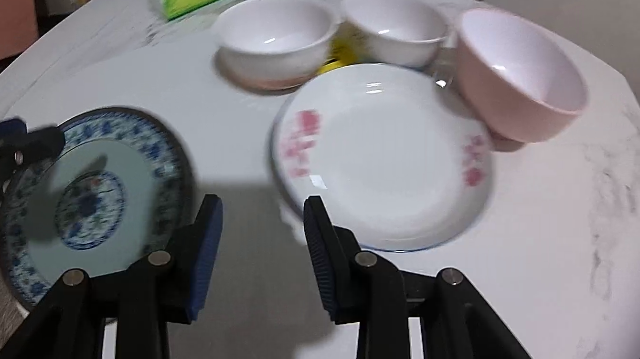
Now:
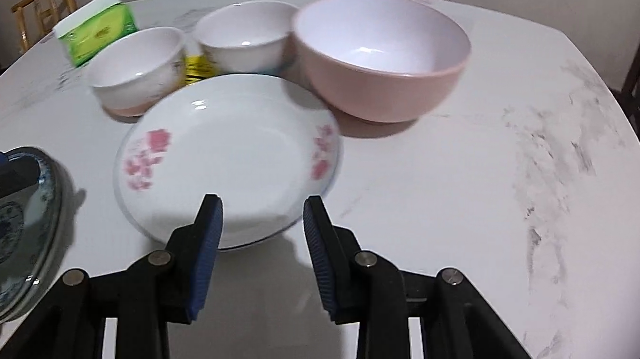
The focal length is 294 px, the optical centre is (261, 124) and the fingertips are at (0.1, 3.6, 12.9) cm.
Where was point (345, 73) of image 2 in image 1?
[507, 92]
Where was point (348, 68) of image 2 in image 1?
[512, 89]
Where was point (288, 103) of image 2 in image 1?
[437, 106]
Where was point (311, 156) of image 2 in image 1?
[461, 163]
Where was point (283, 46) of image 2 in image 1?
[435, 48]
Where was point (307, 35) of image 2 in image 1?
[477, 46]
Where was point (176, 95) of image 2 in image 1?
[327, 75]
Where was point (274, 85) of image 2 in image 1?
[425, 85]
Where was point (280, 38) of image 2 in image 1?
[437, 40]
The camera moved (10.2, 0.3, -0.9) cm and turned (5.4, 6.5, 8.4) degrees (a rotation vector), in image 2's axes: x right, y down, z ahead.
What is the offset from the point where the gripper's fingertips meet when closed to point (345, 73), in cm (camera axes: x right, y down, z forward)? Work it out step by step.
Match in image 1: (507, 92)
Lens distortion: too large to triangulate
Depth by eye ~ 17.7 cm
Right of the camera ~ 5.3 cm
Down from the camera ~ -3.2 cm
Offset = (right, down, depth) - fingertips = (5.3, -3.2, 17.7) - (0.1, 3.6, 12.9) = (5.2, -6.8, 4.8) cm
Between the fingers? no
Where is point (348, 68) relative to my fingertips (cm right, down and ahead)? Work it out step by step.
Match in image 1: (512, 89)
Lens distortion: too large to triangulate
Depth by eye ~ 17.1 cm
Right of the camera ~ 5.3 cm
Down from the camera ~ -3.4 cm
Offset = (right, down, depth) - fingertips = (5.3, -3.4, 17.1) - (0.1, 3.6, 12.9) = (5.2, -7.0, 4.2) cm
Between the fingers? no
